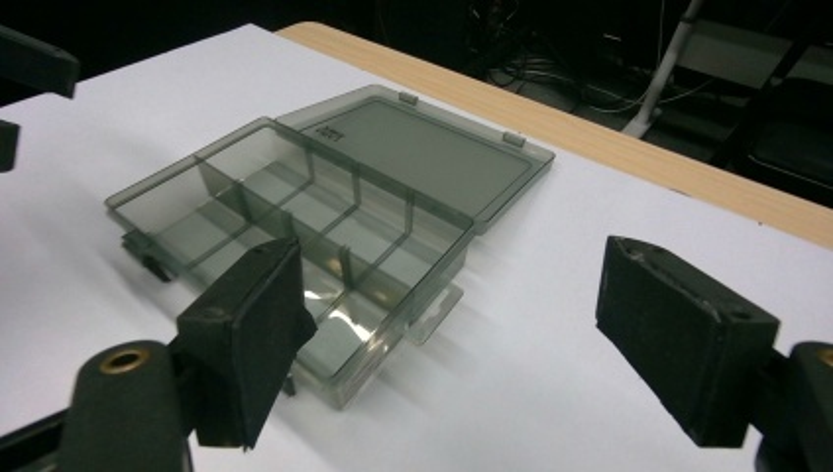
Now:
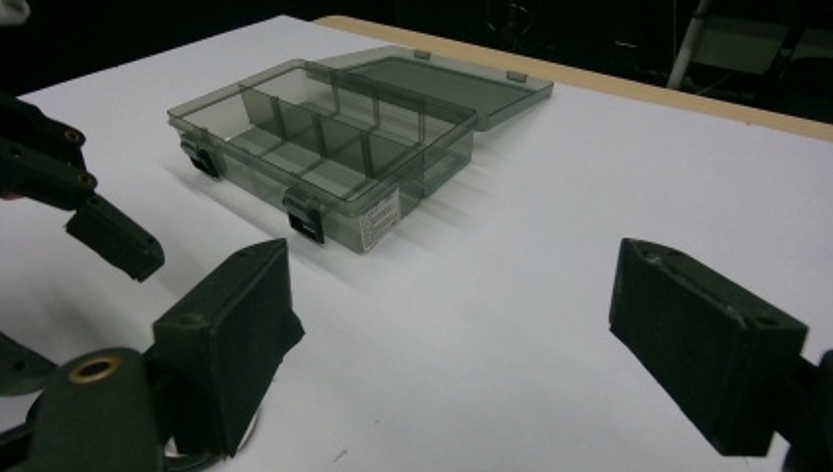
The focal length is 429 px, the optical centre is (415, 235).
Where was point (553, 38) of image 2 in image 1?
[538, 26]
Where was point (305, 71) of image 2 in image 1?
[274, 131]
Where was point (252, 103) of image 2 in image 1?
[211, 176]
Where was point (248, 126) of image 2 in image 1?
[206, 199]
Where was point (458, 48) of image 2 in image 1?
[447, 78]
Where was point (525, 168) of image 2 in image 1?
[524, 277]
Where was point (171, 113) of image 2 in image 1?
[109, 202]
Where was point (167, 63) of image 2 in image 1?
[112, 90]
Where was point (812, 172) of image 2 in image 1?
[828, 296]
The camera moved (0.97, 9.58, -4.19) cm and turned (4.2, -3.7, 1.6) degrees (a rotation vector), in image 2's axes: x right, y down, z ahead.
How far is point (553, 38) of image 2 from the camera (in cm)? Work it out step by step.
Same point in image 1: (538, 26)
Lens distortion: small
Corrected for the turn = (538, 26) rotated by (-4.2, 3.7, -1.6) degrees = (559, 56)
Disparity in y = 56 − 38 = 18 px
Pixels from centre = 56 − 235 = -179 px
Depth = (focal length × move down − pixels from centre × move ahead) ÷ disparity = (429 × 9.58 − (-179) × (-4.19)) ÷ 18 = (4109.82 − 750.01) ÷ 18 = 3359.81 ÷ 18 = 186.7 cm
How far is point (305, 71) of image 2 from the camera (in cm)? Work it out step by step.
Same point in image 1: (274, 131)
Lens distortion: small
Corrected for the turn = (274, 131) rotated by (-4.2, 3.7, -1.6) degrees = (304, 169)
Disparity in y = 169 − 71 = 98 px
Pixels from centre = 169 − 235 = -66 px
Depth = (focal length × move down − pixels from centre × move ahead) ÷ disparity = (429 × 9.58 − (-66) × (-4.19)) ÷ 98 = (4109.82 − 276.54) ÷ 98 = 3833.28 ÷ 98 = 39.1 cm
